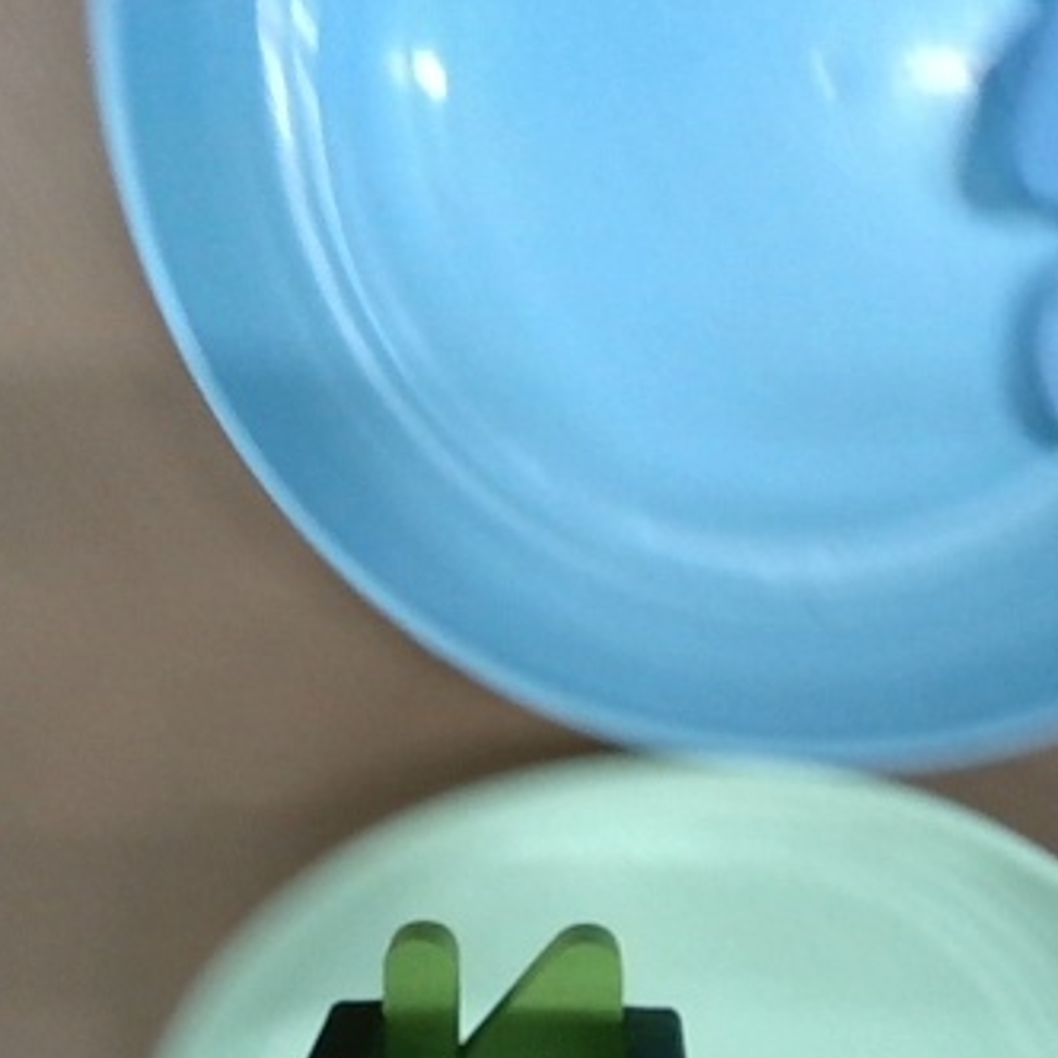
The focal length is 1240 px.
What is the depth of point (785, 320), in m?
0.188
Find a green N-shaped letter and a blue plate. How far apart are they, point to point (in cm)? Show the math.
Green N-shaped letter: at (559, 1021), depth ≈ 14.6 cm
Blue plate: at (858, 313), depth ≈ 18.8 cm
Gap in the image plane ≈ 10.5 cm
Depth gap = 18.8 − 14.6 = 4.2 cm
Straight-line distance = √(gap in the image plane² + depth gap²) = √(10.5² + 4.2²) = 11.3 cm
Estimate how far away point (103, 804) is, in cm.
22.1
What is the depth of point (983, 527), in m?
0.197
